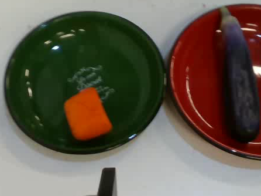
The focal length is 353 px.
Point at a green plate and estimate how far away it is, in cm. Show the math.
Position in the image: (34, 109)
Edge pixels: (4, 82), (165, 82)
Span in pixels = 165 − 4 = 161 px
Actual span ≈ 22.1 cm
Distance = focal length × actual span / span in pixels = 353 × 22.1 / 161 = 48.5 cm
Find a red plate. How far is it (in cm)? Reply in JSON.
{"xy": [198, 127], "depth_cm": 46.6}
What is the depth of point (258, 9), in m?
0.546
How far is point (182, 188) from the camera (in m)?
0.462
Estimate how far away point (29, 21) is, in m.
0.567
